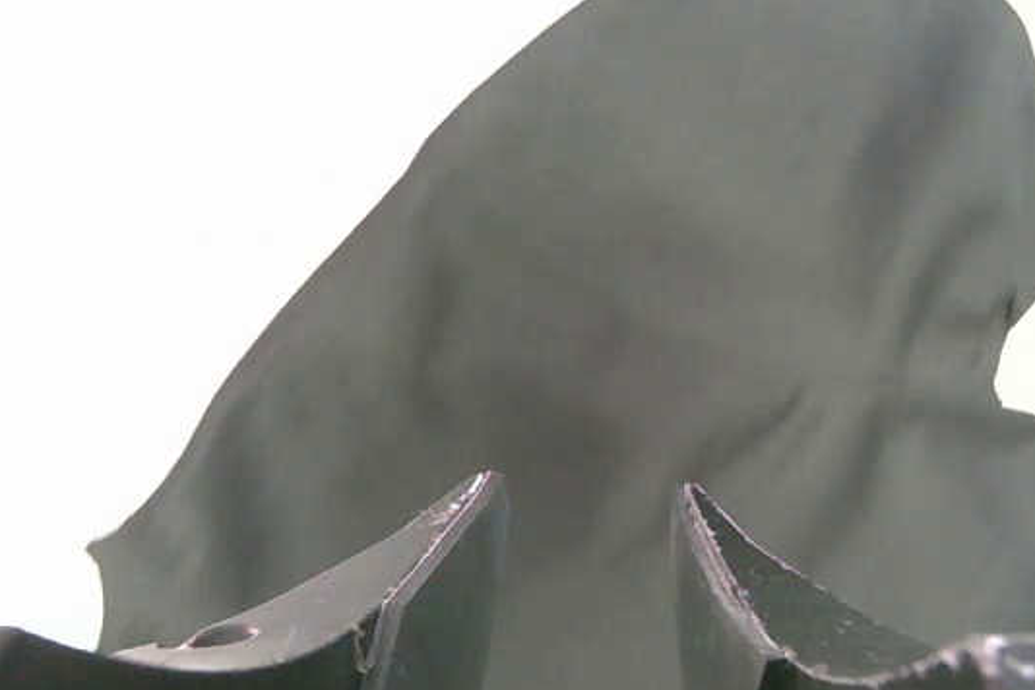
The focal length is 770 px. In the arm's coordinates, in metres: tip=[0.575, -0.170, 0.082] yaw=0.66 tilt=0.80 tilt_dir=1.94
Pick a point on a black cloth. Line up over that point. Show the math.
Black cloth: at (727, 245)
Spot straight below the gripper: (532, 446)
Error right in the picture ~ 0.053 m
Error up in the picture ~ 0.054 m
Picture right, in the arm's axes = (cos(yaw), sin(yaw)) = (cos(0.66), sin(0.66)) = (0.790, 0.613)
Picture up, in the arm's axes = (-sin(yaw), cos(yaw)) = (-0.613, 0.790)
Move = error right * picture right + error up * picture up = 0.053 * (0.790, 0.613) + 0.054 * (-0.613, 0.790) = (0.009, 0.075) m
New position = tip + move = (0.575, -0.170) + (0.009, 0.075) = (0.584, -0.095) m
Length of the move = sqrt(0.009**2 + 0.075**2) = 0.076 m
Already lined up (within 0.02 m)? 0.076 >= 0.02, so no
